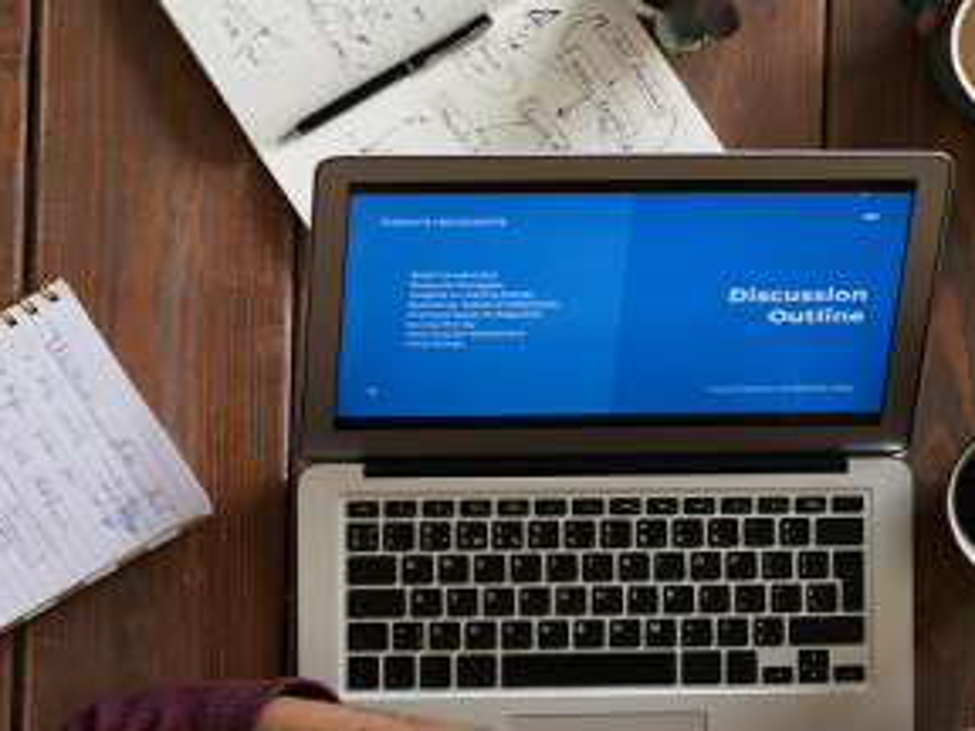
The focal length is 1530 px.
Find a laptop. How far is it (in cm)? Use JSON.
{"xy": [617, 438], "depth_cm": 81.0}
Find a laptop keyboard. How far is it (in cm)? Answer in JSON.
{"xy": [607, 593], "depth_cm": 81.9}
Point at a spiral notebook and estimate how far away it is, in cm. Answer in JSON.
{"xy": [8, 455], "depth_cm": 84.1}
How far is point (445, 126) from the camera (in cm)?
84.7
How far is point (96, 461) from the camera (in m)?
0.842
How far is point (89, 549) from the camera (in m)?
0.839
